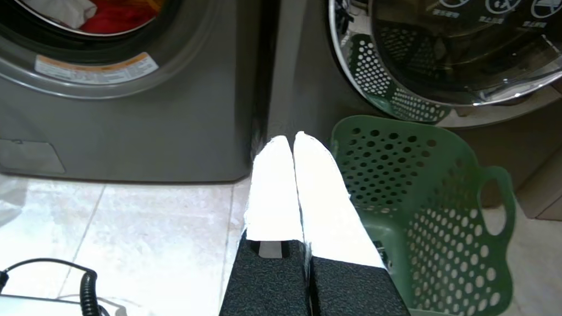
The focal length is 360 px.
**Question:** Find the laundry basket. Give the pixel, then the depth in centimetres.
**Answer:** column 426, row 220, 79 centimeters

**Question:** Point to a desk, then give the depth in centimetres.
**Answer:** not in the image

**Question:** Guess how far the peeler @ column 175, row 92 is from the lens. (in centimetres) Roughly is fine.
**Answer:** not in the image

